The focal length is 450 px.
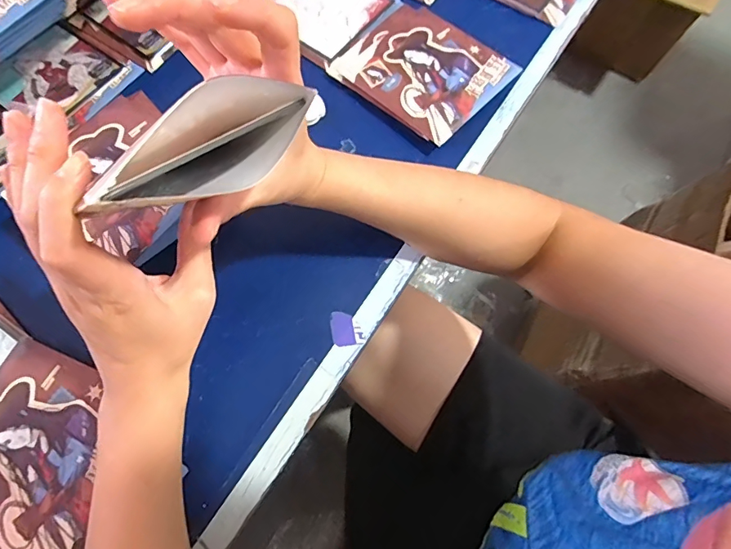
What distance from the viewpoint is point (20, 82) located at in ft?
1.25

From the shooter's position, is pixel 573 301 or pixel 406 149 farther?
pixel 406 149

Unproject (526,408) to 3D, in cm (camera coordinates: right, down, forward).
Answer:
(15.4, 12.9, 47.8)

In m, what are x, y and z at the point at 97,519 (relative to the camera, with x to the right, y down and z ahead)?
(-0.145, 0.131, 0.238)

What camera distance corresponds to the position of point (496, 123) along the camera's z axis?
0.42m

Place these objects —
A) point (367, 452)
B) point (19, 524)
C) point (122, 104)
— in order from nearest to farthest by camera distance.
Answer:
point (19, 524), point (122, 104), point (367, 452)

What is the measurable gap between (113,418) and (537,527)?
25.0 cm

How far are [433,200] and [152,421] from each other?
221 millimetres

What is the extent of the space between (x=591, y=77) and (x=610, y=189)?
0.41 metres

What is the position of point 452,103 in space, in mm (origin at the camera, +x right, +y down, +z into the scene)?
(74, -151, 399)

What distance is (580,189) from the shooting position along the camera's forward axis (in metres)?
1.36

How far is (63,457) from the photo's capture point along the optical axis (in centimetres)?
27.8

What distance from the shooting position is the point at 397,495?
56.7 cm

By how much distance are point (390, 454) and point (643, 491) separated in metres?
0.36

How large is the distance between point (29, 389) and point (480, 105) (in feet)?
1.36

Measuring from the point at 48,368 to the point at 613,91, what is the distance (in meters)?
1.69

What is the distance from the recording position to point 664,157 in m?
1.32

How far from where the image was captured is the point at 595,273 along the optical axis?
32.7 cm

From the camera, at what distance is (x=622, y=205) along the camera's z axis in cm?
135.3

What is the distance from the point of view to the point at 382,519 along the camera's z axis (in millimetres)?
557

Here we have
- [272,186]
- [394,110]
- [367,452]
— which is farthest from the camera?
[367,452]

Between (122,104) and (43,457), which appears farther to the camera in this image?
(122,104)

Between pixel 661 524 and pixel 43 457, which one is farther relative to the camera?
pixel 43 457
